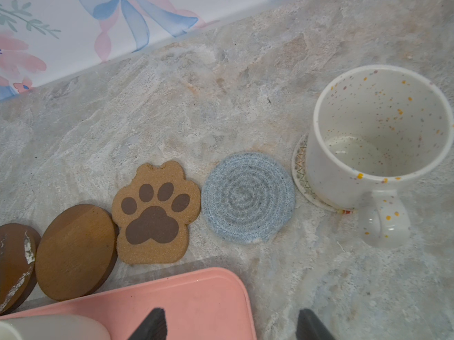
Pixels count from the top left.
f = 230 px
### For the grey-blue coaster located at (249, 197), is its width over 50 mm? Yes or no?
Yes

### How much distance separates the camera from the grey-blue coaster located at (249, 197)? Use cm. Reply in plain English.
The grey-blue coaster located at (249, 197) sits 26.5 cm from the camera.

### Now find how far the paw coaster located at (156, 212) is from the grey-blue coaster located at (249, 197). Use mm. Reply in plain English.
The grey-blue coaster located at (249, 197) and the paw coaster located at (156, 212) sit about 114 mm from each other.

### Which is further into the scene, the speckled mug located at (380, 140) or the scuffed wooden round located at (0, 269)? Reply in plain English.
Comparing the scuffed wooden round located at (0, 269) and the speckled mug located at (380, 140), the more distant object is the scuffed wooden round.

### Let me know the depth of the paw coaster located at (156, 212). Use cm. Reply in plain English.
From the viewpoint of this photo, the paw coaster located at (156, 212) is 28.3 cm away.

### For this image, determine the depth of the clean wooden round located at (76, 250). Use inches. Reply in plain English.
Seen from the camera, the clean wooden round located at (76, 250) lies at a depth of 11.1 in.

